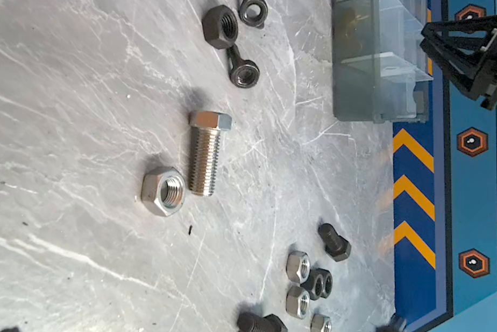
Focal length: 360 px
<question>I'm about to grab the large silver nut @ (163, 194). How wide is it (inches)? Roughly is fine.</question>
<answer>1 inch</answer>
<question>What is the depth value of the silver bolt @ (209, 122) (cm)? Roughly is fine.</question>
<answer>22 centimeters</answer>
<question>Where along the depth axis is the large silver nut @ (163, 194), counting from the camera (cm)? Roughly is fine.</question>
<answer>21 centimeters</answer>
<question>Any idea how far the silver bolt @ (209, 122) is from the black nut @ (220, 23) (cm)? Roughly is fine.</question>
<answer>6 centimeters</answer>
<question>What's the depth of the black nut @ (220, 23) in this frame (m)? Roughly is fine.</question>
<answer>0.24 meters</answer>
